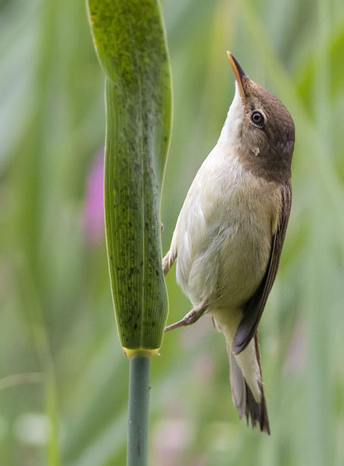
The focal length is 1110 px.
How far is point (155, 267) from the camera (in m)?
0.273
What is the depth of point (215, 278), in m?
0.369
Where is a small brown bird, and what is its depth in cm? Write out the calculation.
Location: (239, 231)
Edge pixels: (232, 55), (239, 414)
Apparent span = √((239 − 232)² + (414 − 55)²) = 359 px
Physical span ≈ 12.0 cm
Distance = focal length × physical span / apparent span = 1110 × 12.0 / 359 = 37.1 cm
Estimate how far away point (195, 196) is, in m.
0.365
